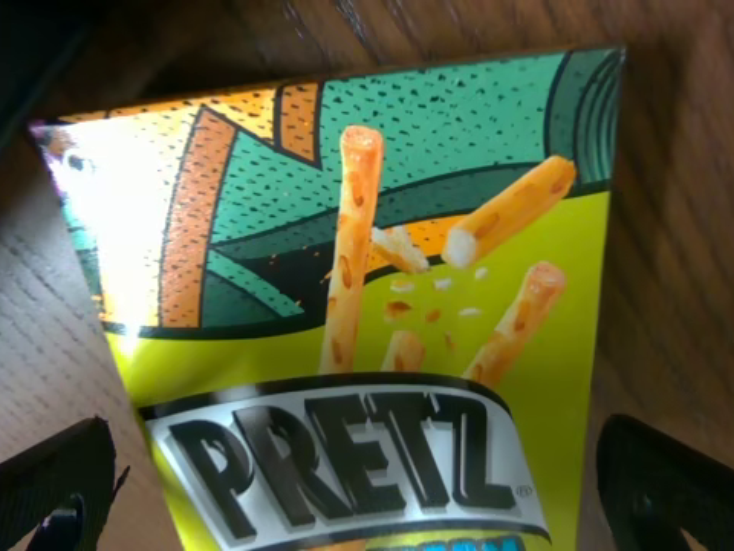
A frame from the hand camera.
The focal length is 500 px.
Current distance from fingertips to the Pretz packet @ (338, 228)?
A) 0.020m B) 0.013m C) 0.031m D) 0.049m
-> D)
